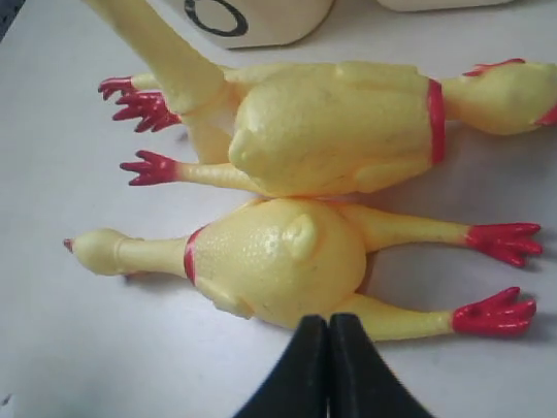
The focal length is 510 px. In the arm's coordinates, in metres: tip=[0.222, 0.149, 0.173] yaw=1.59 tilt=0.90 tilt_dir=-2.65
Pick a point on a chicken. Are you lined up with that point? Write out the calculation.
Chicken: at (283, 260)
Spot straight below the gripper: (498, 405)
Offset right in the picture ≈ -0.093 m
Offset up in the picture ≈ 0.073 m
Picture right, in the arm's axes = (cos(yaw), sin(yaw)) = (cos(1.59), sin(1.59)) = (-0.019, 1.000)
Picture up, in the arm's axes = (-sin(yaw), cos(yaw)) = (-1.000, -0.019)
Move = offset right * picture right + offset up * picture up = -0.093 * (-0.019, 1.000) + 0.073 * (-1.000, -0.019) = (-0.071, -0.094) m
New position = tip + move = (0.222, 0.149) + (-0.071, -0.094) = (0.151, 0.055) m
Distance to move = sqrt((-0.071)^2 + (-0.094)^2) = 0.118 m
Lined up (within 0.02 m)? 0.118 >= 0.02, so no
